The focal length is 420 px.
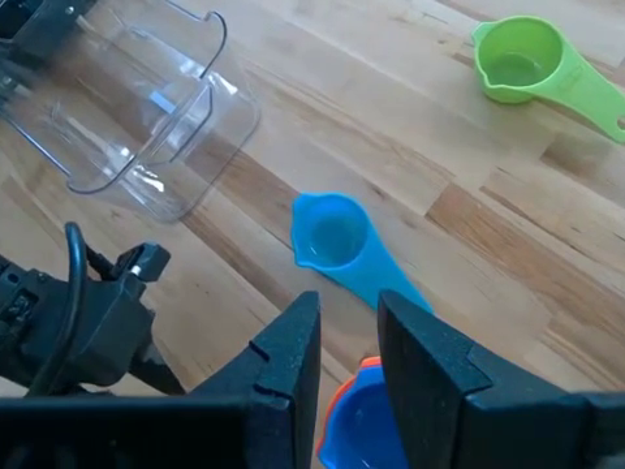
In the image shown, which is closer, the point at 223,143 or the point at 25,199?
the point at 223,143

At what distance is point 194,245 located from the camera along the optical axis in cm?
38.6

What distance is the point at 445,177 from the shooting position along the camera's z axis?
13.71 inches

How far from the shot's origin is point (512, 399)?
0.06m

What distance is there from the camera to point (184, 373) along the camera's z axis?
0.36 m

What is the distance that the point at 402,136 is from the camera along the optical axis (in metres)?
0.37

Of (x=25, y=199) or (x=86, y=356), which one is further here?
(x=25, y=199)

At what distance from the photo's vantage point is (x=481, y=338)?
31.0 centimetres

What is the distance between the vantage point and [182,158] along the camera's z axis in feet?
1.36

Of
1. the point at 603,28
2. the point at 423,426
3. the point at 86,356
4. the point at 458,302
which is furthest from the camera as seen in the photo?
the point at 603,28

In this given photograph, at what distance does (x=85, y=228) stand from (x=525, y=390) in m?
0.45

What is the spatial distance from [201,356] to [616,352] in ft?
1.02

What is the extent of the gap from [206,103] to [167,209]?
12.4cm

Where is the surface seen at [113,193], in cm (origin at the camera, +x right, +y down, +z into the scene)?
(-20.0, -4.2, 42.5)

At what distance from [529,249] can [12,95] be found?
0.57 meters

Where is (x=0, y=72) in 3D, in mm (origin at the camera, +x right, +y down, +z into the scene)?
(-343, -178, 460)

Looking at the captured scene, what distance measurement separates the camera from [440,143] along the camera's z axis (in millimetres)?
357
